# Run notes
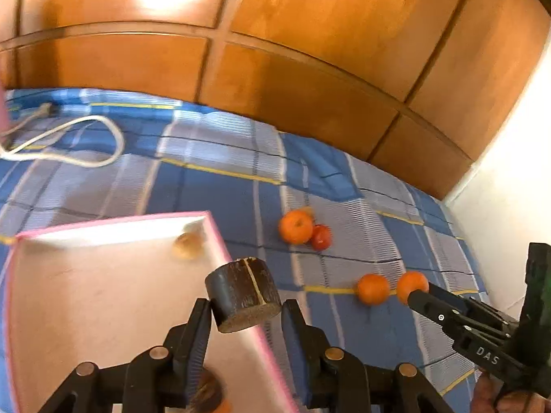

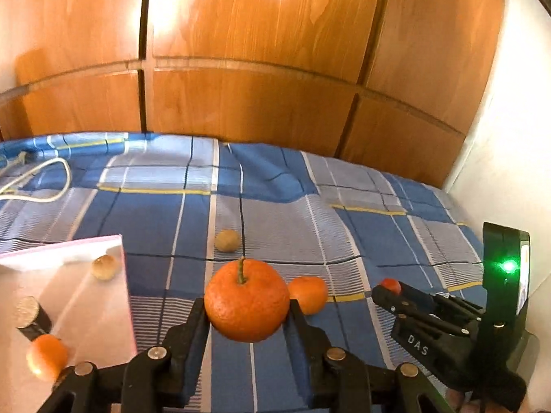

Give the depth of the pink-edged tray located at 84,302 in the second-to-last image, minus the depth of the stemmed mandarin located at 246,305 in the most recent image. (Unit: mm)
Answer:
71mm.
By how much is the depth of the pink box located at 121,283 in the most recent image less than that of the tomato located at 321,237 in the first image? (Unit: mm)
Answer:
58mm.
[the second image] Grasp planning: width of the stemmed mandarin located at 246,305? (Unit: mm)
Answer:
36mm.
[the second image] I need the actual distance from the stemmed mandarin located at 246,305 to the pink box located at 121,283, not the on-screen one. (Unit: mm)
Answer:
170mm.
